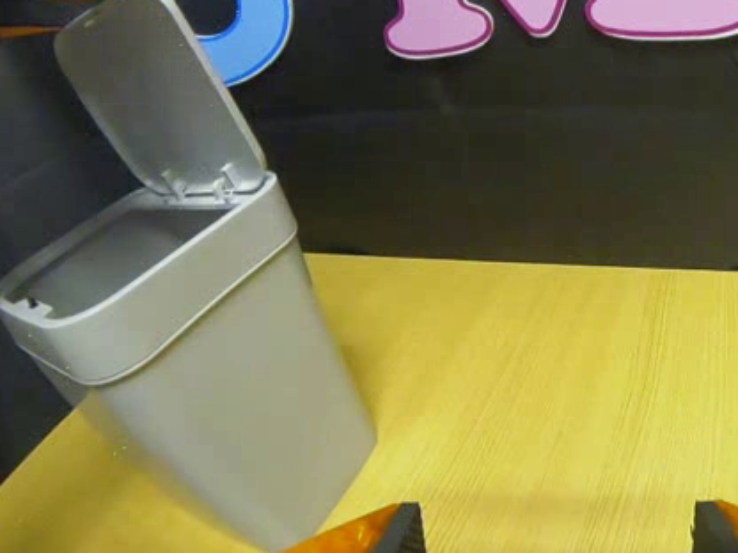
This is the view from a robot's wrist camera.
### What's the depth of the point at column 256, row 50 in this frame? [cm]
The point at column 256, row 50 sits about 64.3 cm away.

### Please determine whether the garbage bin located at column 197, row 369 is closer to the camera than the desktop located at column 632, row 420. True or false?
true

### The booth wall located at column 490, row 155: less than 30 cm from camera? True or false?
false

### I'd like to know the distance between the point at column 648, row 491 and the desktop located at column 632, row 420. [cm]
Straight line: 8.7 cm.

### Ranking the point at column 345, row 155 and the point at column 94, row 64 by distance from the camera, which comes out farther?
My answer is the point at column 345, row 155.

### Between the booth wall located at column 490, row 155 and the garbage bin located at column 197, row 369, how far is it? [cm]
Around 41.7 cm.

